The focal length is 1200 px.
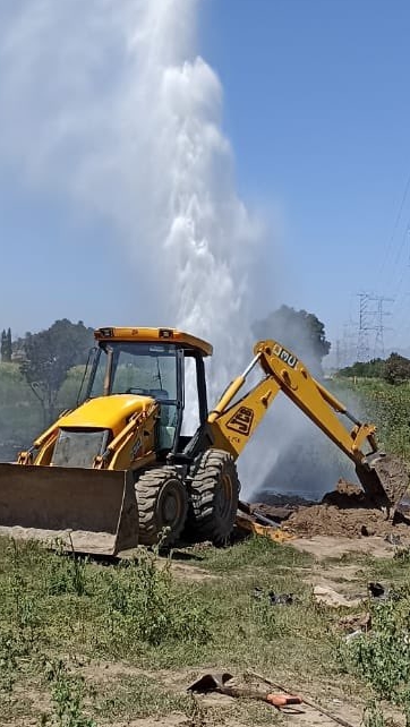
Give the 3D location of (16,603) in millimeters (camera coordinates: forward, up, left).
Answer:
(9933, -1982, 1555)

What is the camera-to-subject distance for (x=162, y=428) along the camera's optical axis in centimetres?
1414

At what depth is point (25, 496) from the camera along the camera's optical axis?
12.7m

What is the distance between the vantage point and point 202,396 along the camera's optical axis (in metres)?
14.5

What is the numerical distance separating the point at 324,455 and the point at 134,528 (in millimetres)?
10655

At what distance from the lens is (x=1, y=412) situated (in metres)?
33.7

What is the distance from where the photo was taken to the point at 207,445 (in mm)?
14502

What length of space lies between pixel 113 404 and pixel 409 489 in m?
8.82

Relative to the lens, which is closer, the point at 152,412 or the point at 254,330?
the point at 152,412

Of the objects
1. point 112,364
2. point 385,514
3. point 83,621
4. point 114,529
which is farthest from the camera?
point 385,514

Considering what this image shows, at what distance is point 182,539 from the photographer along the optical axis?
13.8m

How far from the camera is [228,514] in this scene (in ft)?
46.6

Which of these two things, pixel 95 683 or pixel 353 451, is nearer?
pixel 95 683

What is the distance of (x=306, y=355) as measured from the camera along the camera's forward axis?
73.2 feet

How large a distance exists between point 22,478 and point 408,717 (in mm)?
6672

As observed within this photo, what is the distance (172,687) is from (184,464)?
6.11 m

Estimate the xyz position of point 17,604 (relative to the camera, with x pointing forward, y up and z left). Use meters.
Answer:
(9.86, -1.98, 1.54)

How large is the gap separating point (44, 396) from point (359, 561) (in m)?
14.5

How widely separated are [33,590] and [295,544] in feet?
17.5

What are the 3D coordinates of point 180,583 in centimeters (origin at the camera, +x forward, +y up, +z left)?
(1156, -212, 23)

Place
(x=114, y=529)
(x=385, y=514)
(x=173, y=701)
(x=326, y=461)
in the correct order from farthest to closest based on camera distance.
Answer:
(x=326, y=461), (x=385, y=514), (x=114, y=529), (x=173, y=701)

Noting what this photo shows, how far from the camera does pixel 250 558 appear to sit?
524 inches

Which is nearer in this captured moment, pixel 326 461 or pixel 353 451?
pixel 353 451
